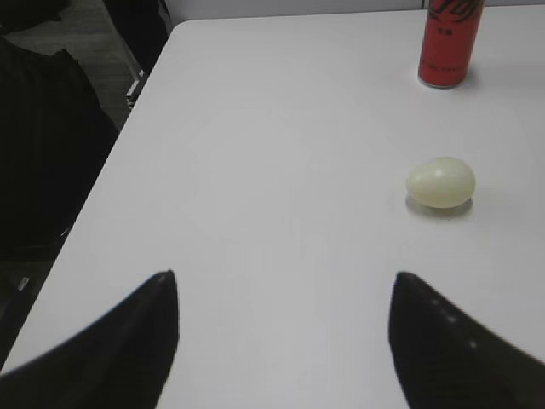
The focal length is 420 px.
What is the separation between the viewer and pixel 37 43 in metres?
2.063

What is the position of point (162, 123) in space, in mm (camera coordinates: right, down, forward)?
(-130, -79, 493)

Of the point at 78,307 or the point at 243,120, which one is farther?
the point at 243,120

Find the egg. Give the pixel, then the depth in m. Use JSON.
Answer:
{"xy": [440, 182], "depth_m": 0.350}

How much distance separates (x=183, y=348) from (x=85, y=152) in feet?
2.266

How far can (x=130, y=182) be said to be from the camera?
0.439 m

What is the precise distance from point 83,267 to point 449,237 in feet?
1.068

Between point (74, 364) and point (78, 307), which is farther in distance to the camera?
point (78, 307)

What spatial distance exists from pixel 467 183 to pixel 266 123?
0.223m

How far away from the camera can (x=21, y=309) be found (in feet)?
3.499

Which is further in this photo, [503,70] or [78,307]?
[503,70]

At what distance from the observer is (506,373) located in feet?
0.235

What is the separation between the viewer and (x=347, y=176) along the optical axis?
1.366 feet

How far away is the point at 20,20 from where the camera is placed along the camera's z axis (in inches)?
81.54

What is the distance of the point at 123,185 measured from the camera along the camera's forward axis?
437 mm

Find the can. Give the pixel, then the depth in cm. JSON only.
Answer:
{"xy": [447, 43], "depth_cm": 44.1}

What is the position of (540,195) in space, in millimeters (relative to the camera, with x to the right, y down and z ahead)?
(242, 4, 383)

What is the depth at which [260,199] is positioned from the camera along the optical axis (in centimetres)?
41.0

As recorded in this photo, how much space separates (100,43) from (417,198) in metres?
2.044
